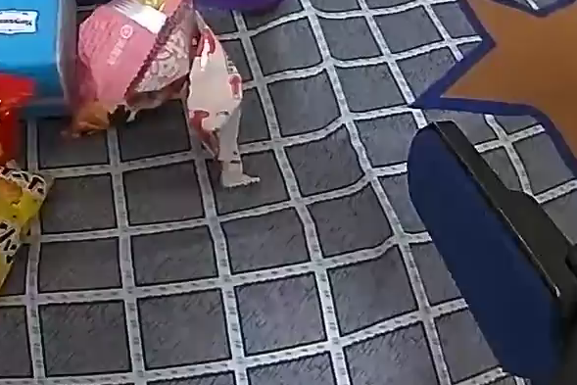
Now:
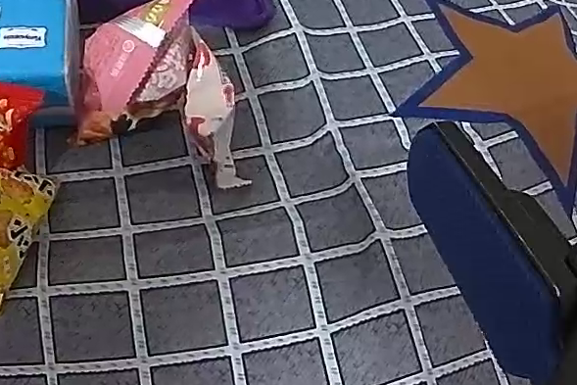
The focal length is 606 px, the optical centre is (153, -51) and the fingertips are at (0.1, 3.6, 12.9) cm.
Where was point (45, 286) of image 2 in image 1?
[35, 294]
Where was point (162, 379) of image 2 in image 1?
out of view
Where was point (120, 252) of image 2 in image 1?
[117, 256]
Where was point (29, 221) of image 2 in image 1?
[17, 224]
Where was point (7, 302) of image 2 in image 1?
out of view
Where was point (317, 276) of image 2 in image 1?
[329, 284]
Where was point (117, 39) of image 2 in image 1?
[114, 24]
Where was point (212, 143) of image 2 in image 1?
[216, 138]
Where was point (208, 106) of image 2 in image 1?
[213, 98]
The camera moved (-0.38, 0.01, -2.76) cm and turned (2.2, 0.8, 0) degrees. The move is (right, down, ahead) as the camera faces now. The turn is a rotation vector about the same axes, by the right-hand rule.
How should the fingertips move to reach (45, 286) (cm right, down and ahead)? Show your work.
In image 1: (35, 294)
Lens distortion: significant, but it mostly cancels in the depth
With the camera's turn undone = (35, 294) rotated by (-2.2, -0.8, 0) degrees = (23, 327)
Parallax in y = 327 − 286 = 41 px
Pixels from centre = 327 − (-51) = 378 px
Depth = (focal length × move down − pixels from centre × move ahead) ÷ parallax = (606 × 0.01 − 378 × (-2.76)) ÷ 41 = (6.06 − (-1043.28)) ÷ 41 = 1049.34 ÷ 41 = 25.6 cm
Right of the camera ≈ -5.2 cm
Down from the camera ≈ 16.3 cm
Offset = (right, down, depth) − fingertips = (-5.2, 16.3, 25.6) − (0.1, 3.6, 12.9) = (-5.3, 12.7, 12.7) cm
If I closed now, would that point be between the fingertips? no
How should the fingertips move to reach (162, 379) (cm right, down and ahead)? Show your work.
In image 1: out of view, so can't triangulate
Estimated depth ≈ 22.2 cm
Right of the camera ≈ 0.4 cm
Down from the camera ≈ 19.4 cm
Offset = (right, down, depth) − fingertips = (0.4, 19.4, 22.2) − (0.1, 3.6, 12.9) = (0.3, 15.8, 9.3) cm
If I closed now, would that point be between the fingertips? no
